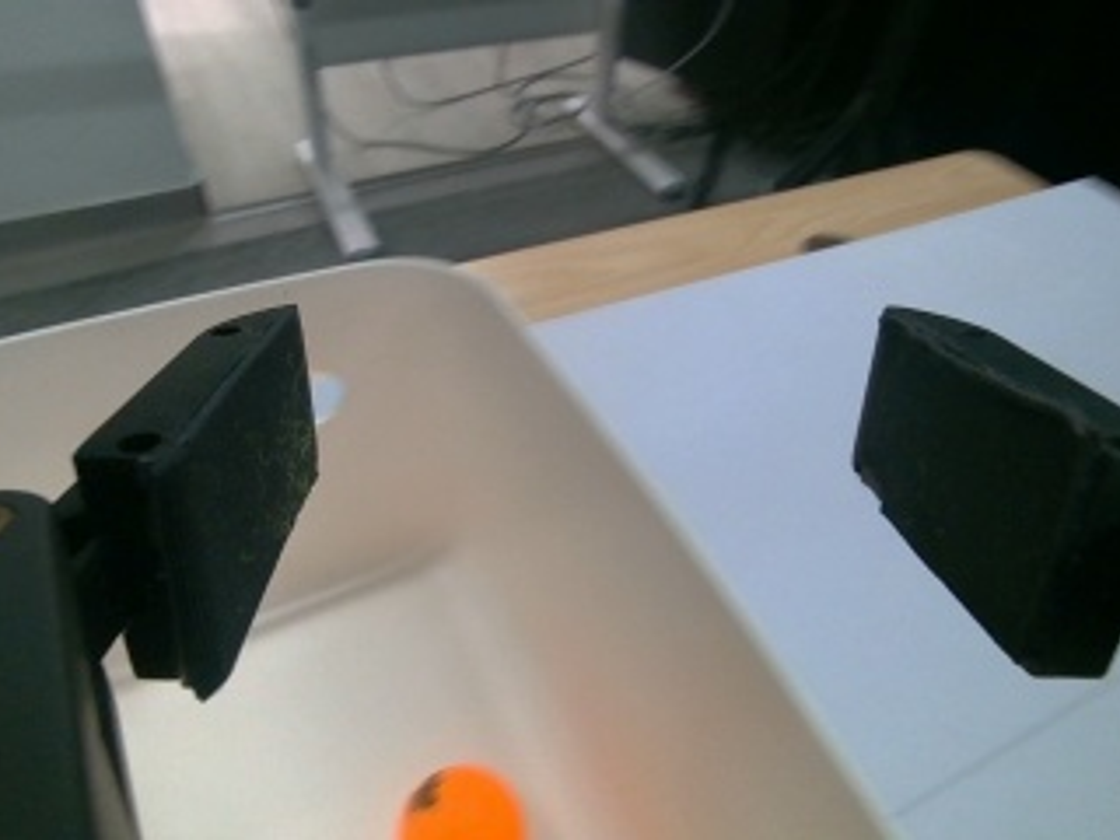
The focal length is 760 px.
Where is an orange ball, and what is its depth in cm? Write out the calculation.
Location: (463, 806)
Endpoints: (411, 801), (519, 801)
Size in pixels = 519 - 411 = 108 px
Actual size ≈ 3.6 cm
Depth = focal length * actual size / size in pixels = 760 * 3.6 / 108 = 25.3 cm
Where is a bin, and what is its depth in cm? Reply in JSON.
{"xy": [621, 526], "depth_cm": 19.8}
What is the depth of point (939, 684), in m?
0.309
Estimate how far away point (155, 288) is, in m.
1.517
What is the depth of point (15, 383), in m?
0.215
